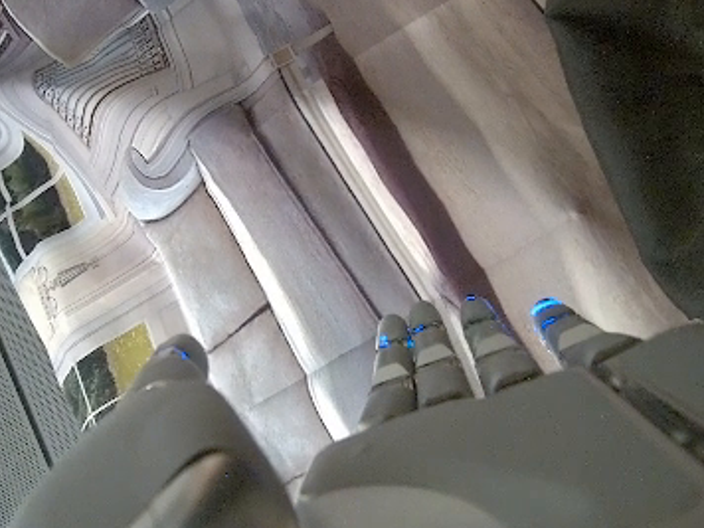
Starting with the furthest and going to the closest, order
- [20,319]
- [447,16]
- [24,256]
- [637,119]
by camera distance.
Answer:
1. [20,319]
2. [24,256]
3. [447,16]
4. [637,119]

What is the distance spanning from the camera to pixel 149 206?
58.2cm

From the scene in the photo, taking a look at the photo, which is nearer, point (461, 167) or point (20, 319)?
point (461, 167)

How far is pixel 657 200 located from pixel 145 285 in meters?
0.602

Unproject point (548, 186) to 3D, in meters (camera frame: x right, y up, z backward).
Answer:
(0.161, 0.058, -0.377)

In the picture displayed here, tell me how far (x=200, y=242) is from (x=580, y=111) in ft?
1.463

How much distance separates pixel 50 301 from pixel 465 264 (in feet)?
2.015

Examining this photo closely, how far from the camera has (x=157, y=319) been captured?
0.607 m

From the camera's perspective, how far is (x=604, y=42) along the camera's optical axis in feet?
0.720

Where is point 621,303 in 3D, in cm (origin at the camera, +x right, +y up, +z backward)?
(20.9, -2.9, -35.5)

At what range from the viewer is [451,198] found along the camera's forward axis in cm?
39.7

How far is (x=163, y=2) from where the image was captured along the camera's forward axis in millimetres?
574

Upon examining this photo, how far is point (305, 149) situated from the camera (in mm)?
445

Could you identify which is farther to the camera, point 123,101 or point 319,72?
point 123,101

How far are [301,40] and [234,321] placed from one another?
31.2 centimetres

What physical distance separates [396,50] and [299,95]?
0.102m

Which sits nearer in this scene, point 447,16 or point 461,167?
point 461,167

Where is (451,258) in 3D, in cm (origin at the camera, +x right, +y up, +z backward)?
(8.9, 0.4, -40.5)

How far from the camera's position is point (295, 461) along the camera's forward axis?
0.531 metres

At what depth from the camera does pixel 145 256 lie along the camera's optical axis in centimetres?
62.8

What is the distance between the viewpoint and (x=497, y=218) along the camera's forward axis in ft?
1.270

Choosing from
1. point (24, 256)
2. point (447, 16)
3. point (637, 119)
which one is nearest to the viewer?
point (637, 119)

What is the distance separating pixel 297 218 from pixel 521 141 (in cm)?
22.0
